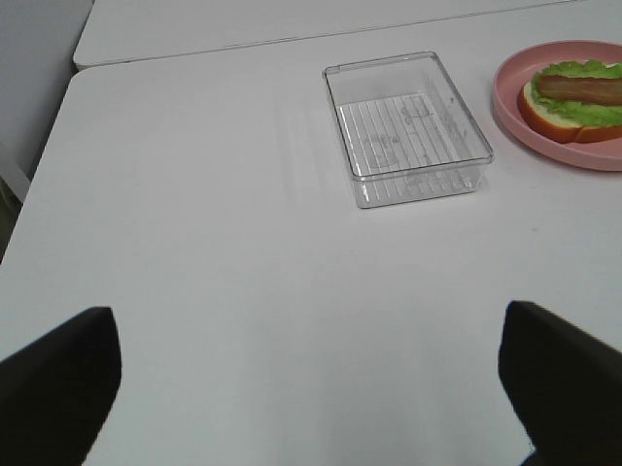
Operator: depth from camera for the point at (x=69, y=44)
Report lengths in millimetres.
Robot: 728
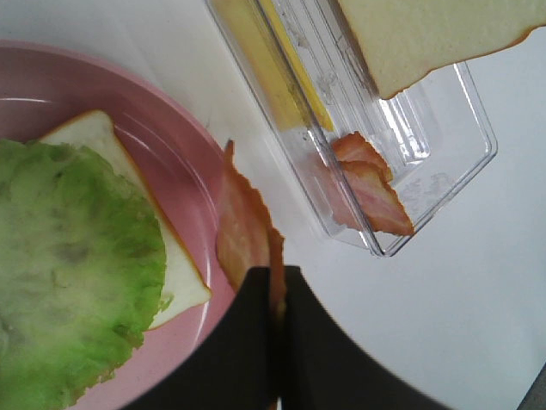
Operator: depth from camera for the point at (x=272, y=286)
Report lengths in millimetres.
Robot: 104
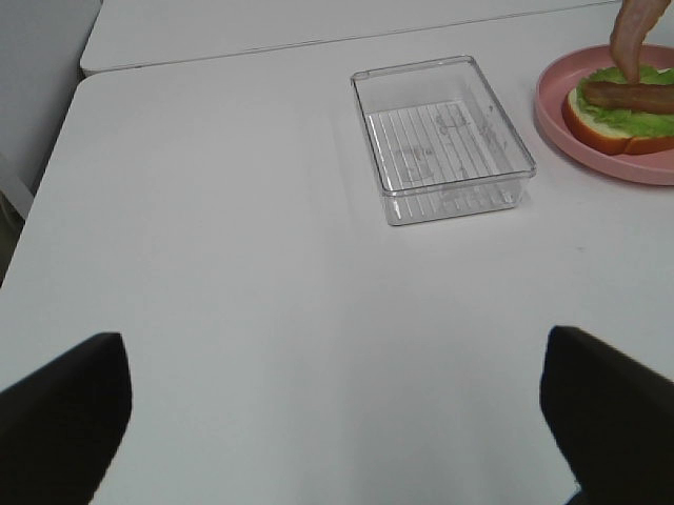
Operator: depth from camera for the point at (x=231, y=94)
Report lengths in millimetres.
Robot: 635
